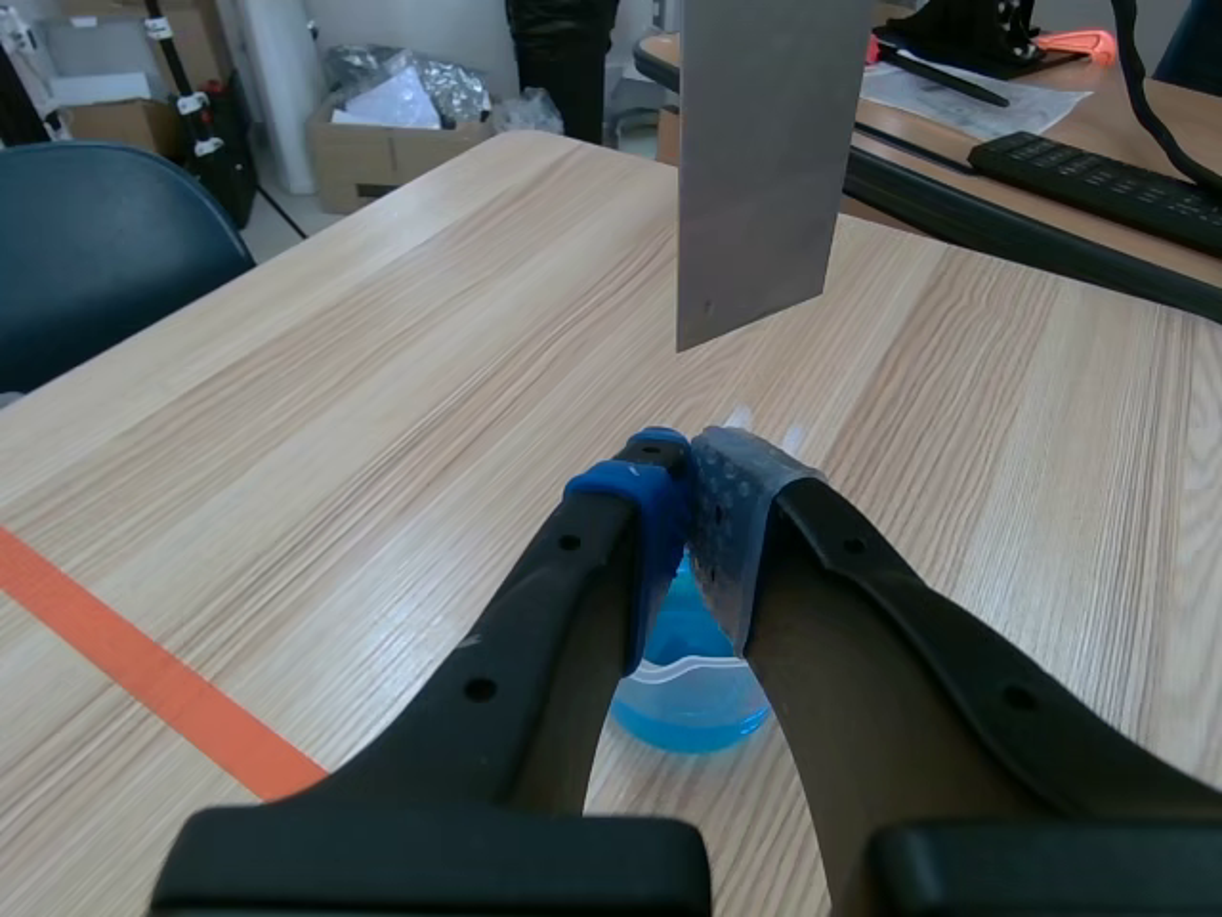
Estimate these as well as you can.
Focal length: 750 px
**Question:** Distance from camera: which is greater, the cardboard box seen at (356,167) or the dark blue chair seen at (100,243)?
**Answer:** cardboard box

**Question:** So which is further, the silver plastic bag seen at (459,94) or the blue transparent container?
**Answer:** silver plastic bag

